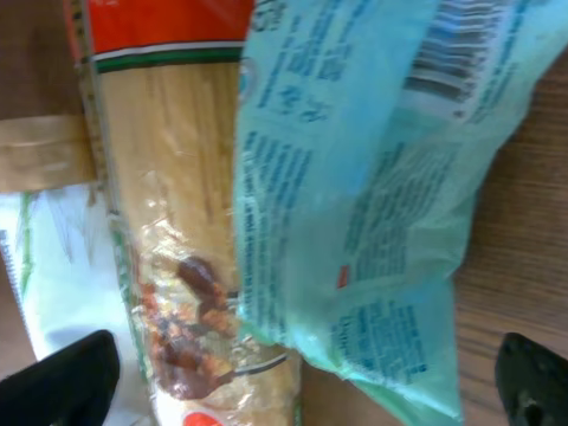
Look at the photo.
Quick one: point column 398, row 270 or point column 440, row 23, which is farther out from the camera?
point column 398, row 270

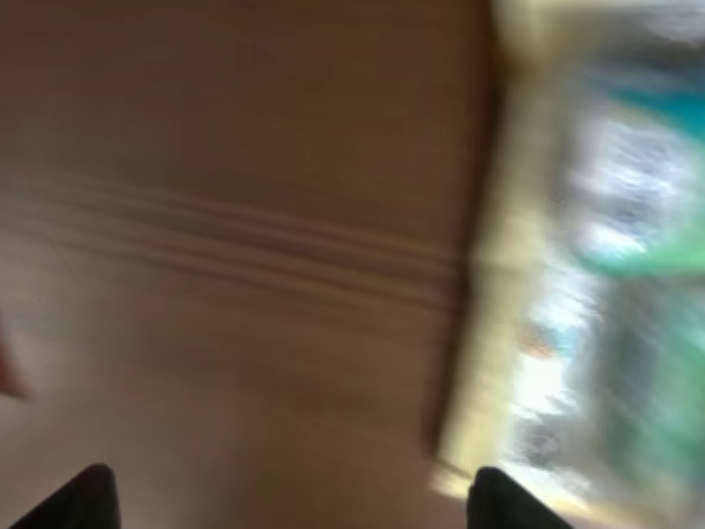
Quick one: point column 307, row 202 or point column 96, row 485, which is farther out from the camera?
point column 307, row 202

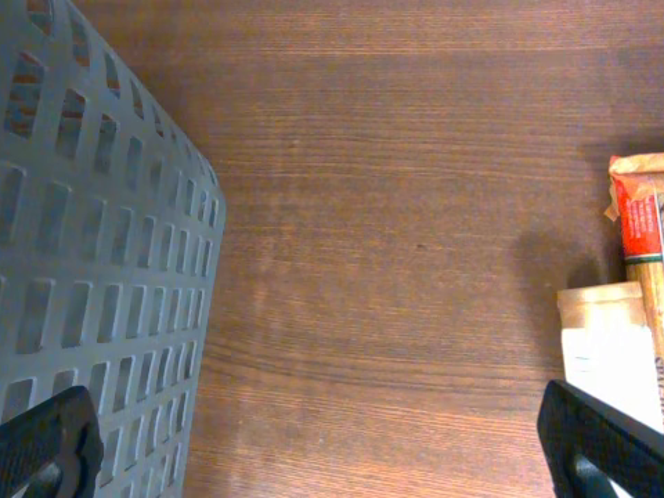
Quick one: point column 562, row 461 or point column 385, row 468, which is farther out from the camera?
point column 385, row 468

